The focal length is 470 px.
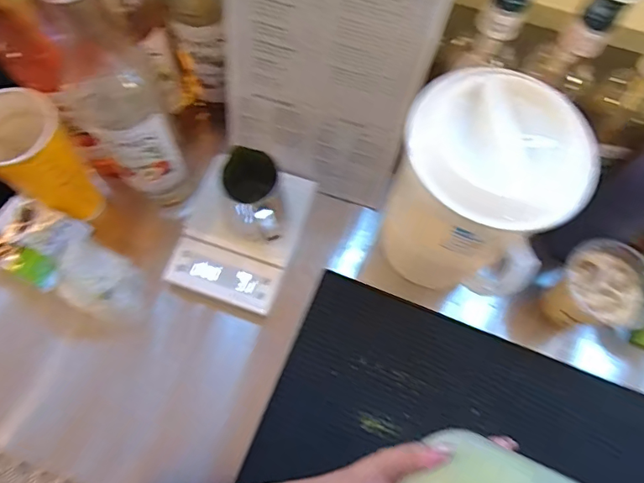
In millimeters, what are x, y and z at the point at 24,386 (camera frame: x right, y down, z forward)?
(-770, 377, 1208)

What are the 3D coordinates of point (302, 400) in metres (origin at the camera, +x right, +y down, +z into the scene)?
(-0.022, 0.180, 0.529)

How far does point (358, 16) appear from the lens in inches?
17.19

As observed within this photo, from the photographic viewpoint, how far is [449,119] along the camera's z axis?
403 mm

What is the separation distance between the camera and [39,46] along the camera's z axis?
0.444 metres

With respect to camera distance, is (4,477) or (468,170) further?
(4,477)

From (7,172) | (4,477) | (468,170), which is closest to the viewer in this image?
(468,170)

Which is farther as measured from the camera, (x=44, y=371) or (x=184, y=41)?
(x=44, y=371)

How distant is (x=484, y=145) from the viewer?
1.324 ft

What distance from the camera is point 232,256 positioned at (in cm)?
56.2

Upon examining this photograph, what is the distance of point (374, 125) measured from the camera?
52.2 cm

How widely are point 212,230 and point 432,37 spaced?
0.317 metres

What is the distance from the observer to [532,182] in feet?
1.310

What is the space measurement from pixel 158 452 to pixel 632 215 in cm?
111.2

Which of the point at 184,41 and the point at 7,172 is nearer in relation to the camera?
the point at 7,172

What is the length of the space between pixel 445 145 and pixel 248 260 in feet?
0.881

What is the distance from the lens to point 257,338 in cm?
120.3

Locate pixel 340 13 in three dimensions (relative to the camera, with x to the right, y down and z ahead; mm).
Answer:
(17, -208, 437)

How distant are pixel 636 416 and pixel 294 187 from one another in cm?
47.3

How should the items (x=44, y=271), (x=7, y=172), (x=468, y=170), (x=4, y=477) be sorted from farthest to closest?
(x=4, y=477) → (x=44, y=271) → (x=7, y=172) → (x=468, y=170)

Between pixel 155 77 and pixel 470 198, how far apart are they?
0.378 metres

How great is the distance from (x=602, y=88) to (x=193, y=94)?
0.496 m

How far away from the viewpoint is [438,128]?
40.0 cm
